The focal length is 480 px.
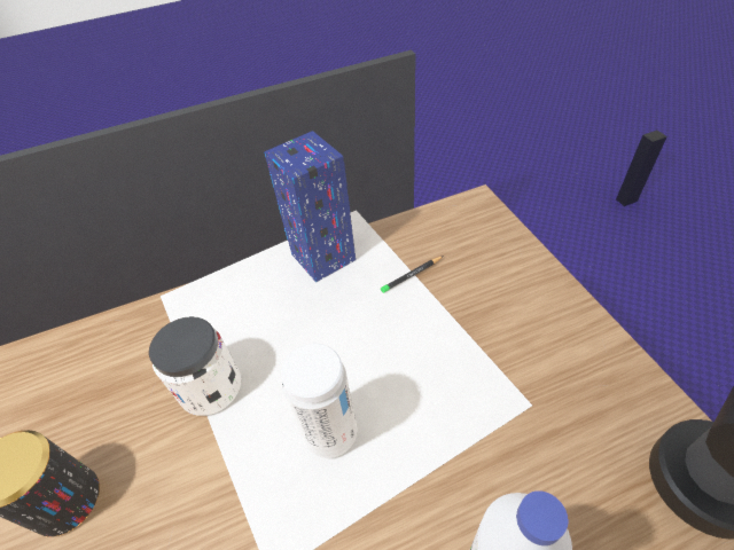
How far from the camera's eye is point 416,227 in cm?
79.3

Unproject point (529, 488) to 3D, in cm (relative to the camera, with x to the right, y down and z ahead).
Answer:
(17.4, 22.9, 51.7)

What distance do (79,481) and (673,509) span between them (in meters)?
0.611

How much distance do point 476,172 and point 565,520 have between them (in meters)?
2.184

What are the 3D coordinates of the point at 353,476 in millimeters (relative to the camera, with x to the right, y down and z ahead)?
(-15, 223, 535)

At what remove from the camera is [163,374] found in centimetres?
52.6

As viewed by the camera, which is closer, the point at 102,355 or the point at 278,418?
the point at 278,418

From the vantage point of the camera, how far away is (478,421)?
0.567 m

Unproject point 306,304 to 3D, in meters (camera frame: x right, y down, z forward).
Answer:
(-0.087, 0.042, 0.699)

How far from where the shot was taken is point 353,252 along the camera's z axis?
2.408ft

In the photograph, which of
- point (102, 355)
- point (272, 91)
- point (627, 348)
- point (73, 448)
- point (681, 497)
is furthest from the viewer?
point (272, 91)

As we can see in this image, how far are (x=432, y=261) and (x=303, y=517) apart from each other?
0.388 metres

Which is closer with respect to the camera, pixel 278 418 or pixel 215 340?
pixel 215 340

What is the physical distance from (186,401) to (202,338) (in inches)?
3.30

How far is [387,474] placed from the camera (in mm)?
534

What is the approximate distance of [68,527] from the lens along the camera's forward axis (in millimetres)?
509

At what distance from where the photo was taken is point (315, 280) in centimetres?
72.0

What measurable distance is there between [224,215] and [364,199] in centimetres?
33.4

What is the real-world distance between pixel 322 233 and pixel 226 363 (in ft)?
0.714

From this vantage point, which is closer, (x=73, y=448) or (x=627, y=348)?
(x=73, y=448)

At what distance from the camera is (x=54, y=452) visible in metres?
0.477

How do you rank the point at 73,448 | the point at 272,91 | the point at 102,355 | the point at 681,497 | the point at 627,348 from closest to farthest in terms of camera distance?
the point at 681,497 → the point at 73,448 → the point at 627,348 → the point at 102,355 → the point at 272,91

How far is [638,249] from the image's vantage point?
1956mm
